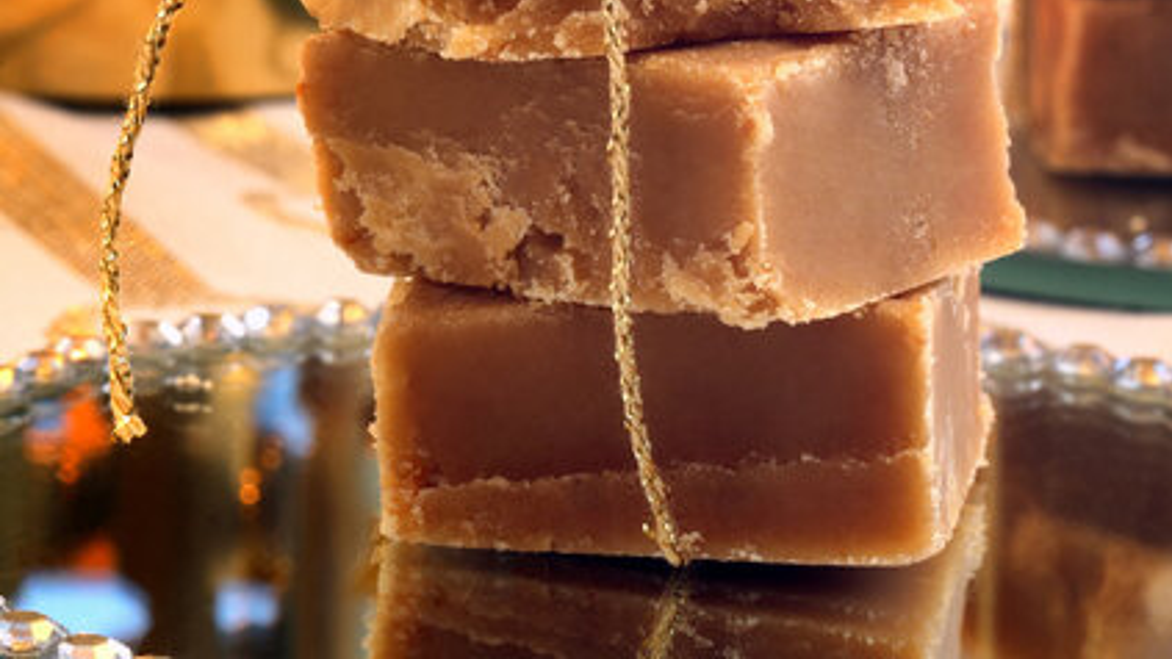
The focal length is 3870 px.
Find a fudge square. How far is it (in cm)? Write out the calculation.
Pixel: (705, 167)
Edge pixels: (322, 167), (1004, 167)
Size in pixels = 1004 - 322 = 682 px
Physical size ≈ 3.9 cm
Depth = focal length * physical size / size in pixels = 3870 * 3.9 / 682 = 22.1 cm
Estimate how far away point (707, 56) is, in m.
0.214
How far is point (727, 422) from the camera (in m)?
0.223
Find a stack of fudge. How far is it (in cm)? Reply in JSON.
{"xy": [727, 150], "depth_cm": 21.2}
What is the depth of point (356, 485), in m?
0.232
